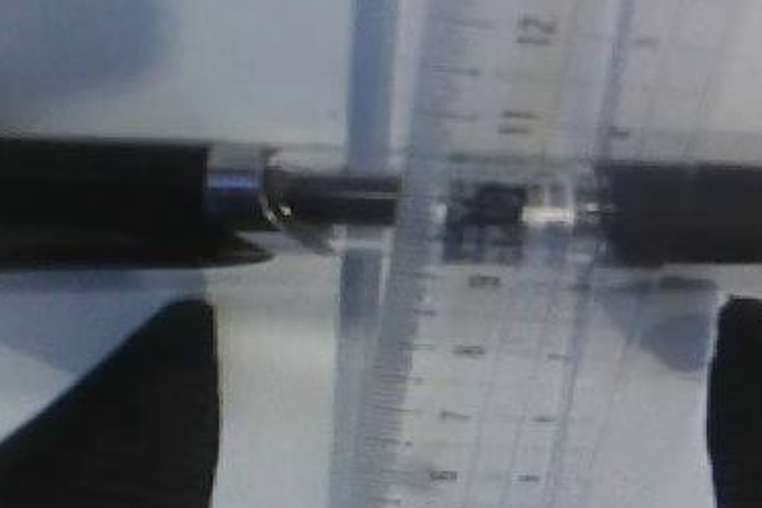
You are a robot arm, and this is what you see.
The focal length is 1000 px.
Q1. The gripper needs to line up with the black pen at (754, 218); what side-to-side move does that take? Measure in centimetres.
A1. right by 3.2

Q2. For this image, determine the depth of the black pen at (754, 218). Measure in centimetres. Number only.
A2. 11.3

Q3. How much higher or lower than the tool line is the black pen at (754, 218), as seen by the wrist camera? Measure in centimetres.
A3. up by 2.1

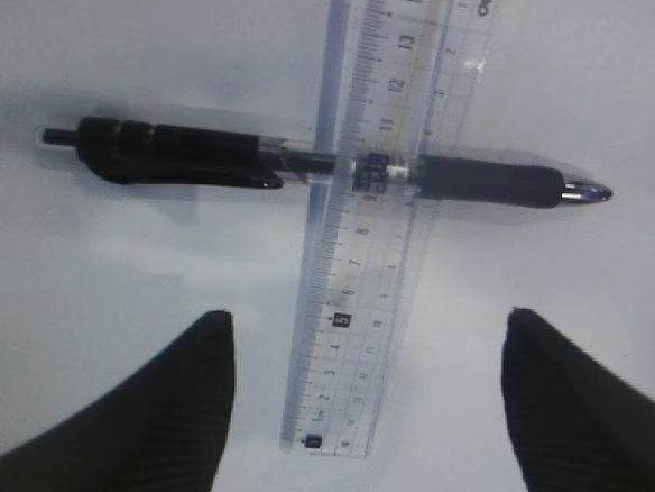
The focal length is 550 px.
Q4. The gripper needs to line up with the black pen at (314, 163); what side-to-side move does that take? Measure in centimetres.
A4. left by 1.4

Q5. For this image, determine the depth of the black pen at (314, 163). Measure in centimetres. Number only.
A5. 14.2

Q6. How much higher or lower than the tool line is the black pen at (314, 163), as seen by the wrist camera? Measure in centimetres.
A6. up by 3.2

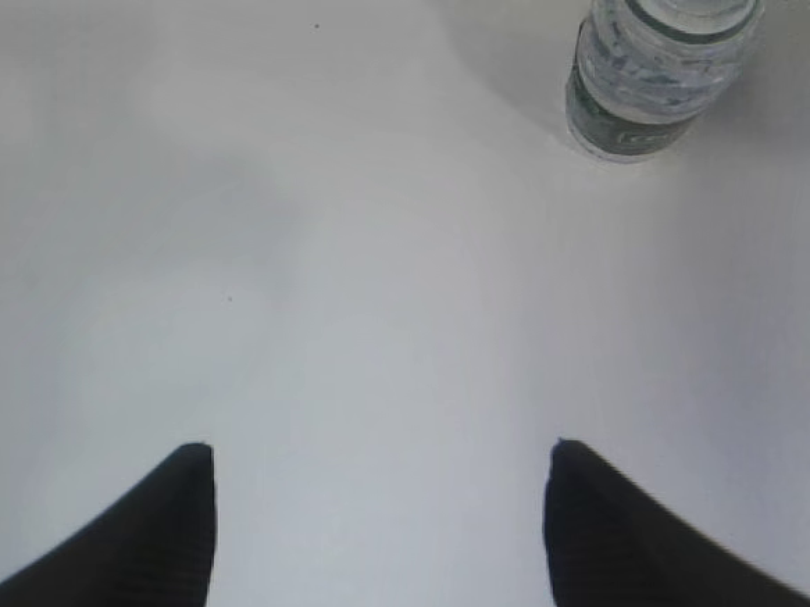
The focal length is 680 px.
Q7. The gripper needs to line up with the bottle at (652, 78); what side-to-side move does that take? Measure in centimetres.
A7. right by 9.6

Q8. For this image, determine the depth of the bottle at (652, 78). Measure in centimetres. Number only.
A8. 23.8

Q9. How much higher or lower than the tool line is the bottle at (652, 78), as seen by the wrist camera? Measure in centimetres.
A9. up by 6.2

